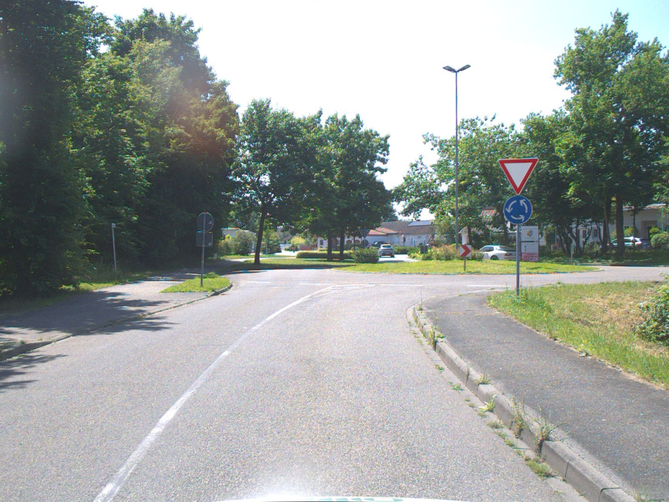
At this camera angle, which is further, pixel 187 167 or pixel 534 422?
pixel 187 167

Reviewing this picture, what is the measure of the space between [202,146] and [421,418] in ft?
112

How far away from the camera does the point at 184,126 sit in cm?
3782

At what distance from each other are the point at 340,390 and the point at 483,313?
7.17 meters

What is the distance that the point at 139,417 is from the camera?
19.9ft

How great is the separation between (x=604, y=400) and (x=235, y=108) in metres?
43.0

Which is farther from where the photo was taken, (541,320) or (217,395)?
(541,320)

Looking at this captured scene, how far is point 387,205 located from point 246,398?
5334 cm

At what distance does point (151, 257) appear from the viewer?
34.4 metres

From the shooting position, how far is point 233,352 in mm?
9769

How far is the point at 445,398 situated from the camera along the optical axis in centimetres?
687

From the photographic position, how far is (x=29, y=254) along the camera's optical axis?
19.3 m

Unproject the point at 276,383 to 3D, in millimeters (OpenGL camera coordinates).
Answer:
(-648, -1415, -7539)

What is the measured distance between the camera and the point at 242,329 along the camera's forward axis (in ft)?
40.6

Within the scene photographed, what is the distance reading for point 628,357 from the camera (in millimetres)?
7609

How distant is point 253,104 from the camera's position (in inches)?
1707

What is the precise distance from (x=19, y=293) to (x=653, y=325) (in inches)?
661

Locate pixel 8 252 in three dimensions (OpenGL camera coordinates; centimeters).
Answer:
(-947, -4, -1932)

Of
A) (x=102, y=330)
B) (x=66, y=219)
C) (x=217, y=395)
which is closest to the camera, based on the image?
(x=217, y=395)

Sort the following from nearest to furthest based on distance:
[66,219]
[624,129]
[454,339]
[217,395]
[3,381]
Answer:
[217,395], [3,381], [454,339], [66,219], [624,129]

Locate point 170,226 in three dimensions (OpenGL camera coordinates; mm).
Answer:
(-8654, 1207, -35301)

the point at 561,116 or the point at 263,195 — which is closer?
the point at 263,195

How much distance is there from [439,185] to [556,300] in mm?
47479
